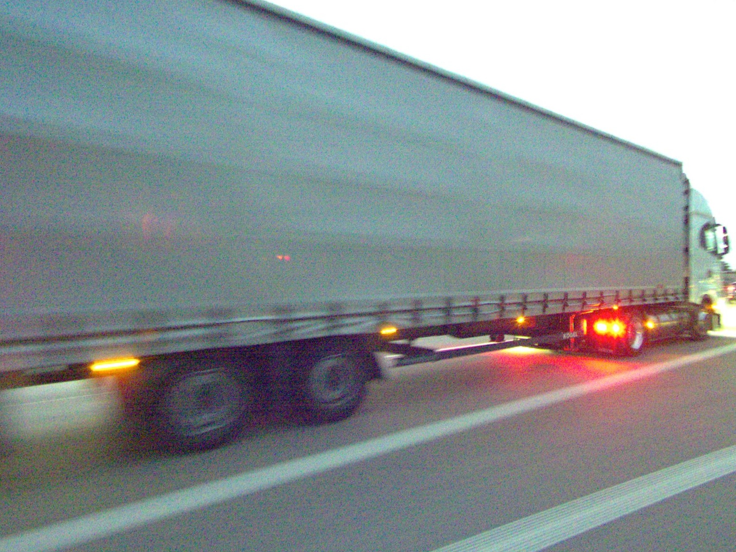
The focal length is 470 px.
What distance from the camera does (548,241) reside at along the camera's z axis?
701cm

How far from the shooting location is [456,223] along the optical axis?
19.2 feet

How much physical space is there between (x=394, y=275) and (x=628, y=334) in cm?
615

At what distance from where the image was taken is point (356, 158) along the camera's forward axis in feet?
16.2

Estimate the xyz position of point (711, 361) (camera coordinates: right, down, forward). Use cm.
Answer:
(614, 147, 798)

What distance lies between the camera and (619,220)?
8299 mm

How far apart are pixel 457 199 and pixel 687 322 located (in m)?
8.03

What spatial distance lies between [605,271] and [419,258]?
428 cm

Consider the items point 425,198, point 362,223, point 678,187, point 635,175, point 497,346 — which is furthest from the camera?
point 678,187

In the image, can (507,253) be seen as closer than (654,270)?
Yes

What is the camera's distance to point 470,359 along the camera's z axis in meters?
8.41

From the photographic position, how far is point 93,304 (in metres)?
3.63

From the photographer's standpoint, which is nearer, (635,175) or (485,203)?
(485,203)

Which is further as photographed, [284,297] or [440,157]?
[440,157]

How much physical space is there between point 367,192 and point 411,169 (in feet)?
2.31

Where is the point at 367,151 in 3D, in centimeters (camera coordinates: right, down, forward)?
(0, -129, 506)

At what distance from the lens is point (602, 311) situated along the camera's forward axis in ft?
28.9

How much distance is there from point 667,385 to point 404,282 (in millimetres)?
4038

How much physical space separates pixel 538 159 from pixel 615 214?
2.44 metres

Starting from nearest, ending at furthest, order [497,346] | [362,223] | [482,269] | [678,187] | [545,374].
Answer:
[362,223], [482,269], [497,346], [545,374], [678,187]

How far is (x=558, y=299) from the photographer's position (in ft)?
23.7

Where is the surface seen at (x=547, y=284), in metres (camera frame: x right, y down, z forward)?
(2.75, 0.13, 7.00)

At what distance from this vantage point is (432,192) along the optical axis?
18.4 ft
